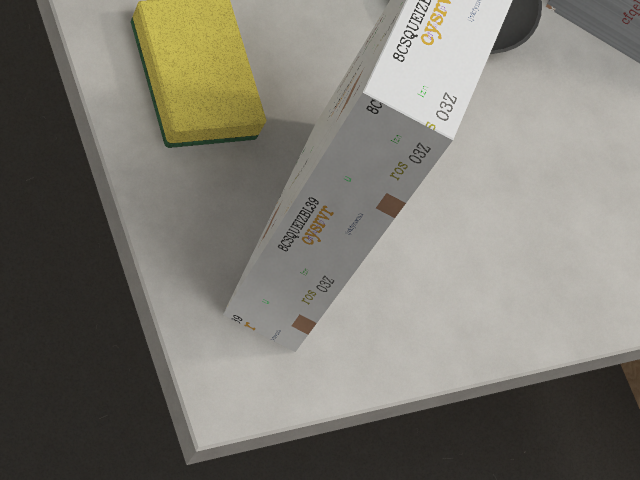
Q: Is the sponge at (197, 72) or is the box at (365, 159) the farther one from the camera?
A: The sponge
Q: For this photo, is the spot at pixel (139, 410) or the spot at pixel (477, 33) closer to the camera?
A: The spot at pixel (477, 33)
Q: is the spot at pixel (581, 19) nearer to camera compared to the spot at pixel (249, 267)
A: No
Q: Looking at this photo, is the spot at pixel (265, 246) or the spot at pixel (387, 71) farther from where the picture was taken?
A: The spot at pixel (265, 246)
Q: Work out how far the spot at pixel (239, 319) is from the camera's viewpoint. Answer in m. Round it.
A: Around 1.2 metres
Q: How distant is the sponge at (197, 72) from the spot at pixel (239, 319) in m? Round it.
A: Around 0.2 metres
